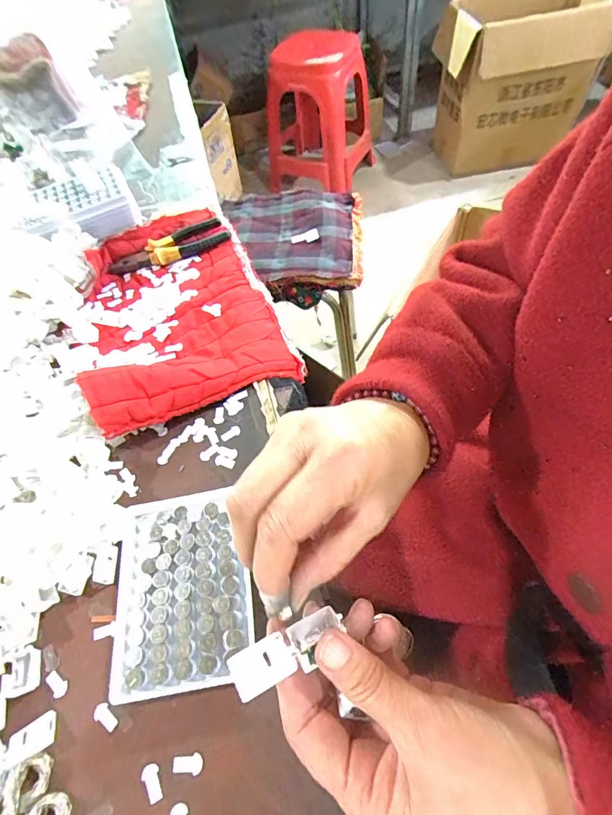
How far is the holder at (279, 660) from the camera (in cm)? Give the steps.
Edge pixels: (233, 682), (343, 624)
Physical span across the line of sight ~ 6.0 cm
Apparent span = sqrt((343 - 233)**2 + (682 - 624)**2) = 124 px
Focal length ~ 410 px
Distance from the camera = focal length * physical span / apparent span = 410 * 6.0 / 124 = 19.8 cm
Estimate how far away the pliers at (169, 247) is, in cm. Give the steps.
Edge pixels: (108, 271), (226, 230)
Physical span across the line of sight ~ 15.1 cm
Apparent span = sqrt((226 - 108)**2 + (271 - 230)**2) = 125 px
Distance from the camera = focal length * physical span / apparent span = 410 * 15.1 / 125 = 49.5 cm
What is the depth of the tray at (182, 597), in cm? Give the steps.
Edge pixels: (182, 496), (182, 694)
Physical span across the line of sight ~ 14.1 cm
Apparent span = 694 - 496 = 198 px
Distance from the camera = focal length * physical span / apparent span = 410 * 14.1 / 198 = 29.2 cm
